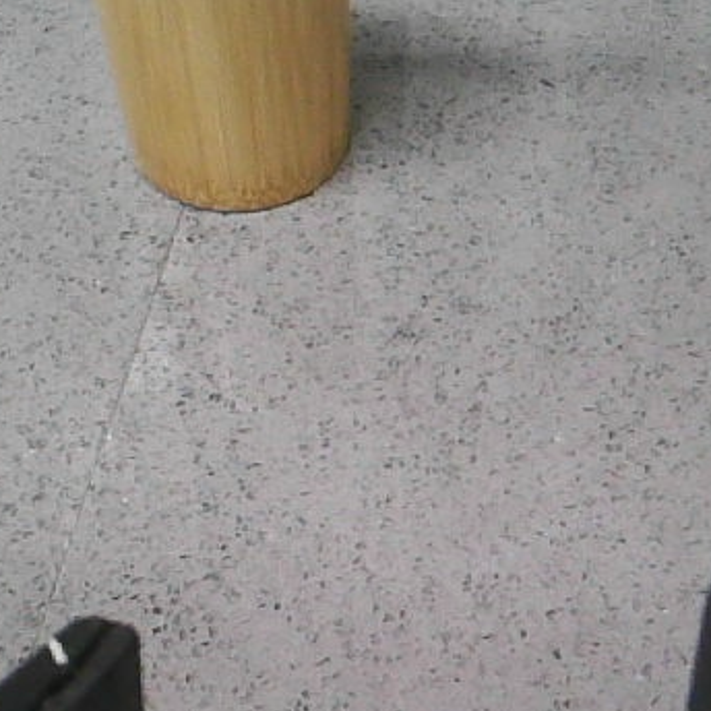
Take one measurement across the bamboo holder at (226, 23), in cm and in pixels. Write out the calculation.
True size ≈ 7.4 cm
Edge pixels: (114, 71), (348, 71)
Size in pixels = 348 − 114 = 234 px
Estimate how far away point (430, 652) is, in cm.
27.0
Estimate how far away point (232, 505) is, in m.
0.293
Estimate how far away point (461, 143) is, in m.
0.377
